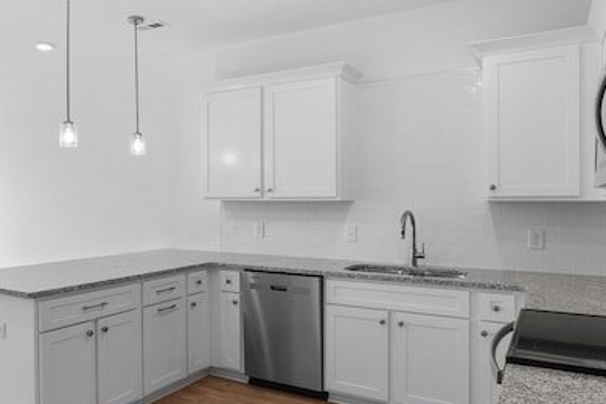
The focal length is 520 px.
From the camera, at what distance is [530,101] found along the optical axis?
3156 millimetres

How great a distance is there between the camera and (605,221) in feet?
11.0

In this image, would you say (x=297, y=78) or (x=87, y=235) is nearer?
(x=297, y=78)

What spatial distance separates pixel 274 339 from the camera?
3.66 m

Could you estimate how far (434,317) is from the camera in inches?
126

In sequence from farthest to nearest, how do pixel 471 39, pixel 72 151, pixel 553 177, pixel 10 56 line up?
1. pixel 72 151
2. pixel 10 56
3. pixel 471 39
4. pixel 553 177

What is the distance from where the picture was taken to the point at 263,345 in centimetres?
369

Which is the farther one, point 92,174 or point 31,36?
point 92,174

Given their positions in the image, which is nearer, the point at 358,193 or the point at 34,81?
the point at 358,193

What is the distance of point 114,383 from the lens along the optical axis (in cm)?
298

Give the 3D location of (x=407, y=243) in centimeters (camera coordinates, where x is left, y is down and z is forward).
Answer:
(-73, 30, 388)

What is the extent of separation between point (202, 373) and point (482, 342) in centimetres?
201

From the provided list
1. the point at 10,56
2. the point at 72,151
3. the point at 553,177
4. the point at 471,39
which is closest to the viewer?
the point at 553,177

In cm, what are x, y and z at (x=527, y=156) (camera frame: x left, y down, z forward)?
(-125, -26, 317)

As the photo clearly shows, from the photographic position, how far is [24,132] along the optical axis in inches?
231

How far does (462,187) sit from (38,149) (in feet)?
15.3

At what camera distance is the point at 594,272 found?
11.1 ft

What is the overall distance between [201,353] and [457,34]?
2892mm

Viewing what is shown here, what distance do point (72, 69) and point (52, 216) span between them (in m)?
1.69

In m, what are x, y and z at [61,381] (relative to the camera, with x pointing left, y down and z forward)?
(1.29, 0.96, 2.62)

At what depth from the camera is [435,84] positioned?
381 centimetres

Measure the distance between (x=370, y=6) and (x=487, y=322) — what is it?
7.37ft

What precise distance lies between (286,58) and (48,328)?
111 inches
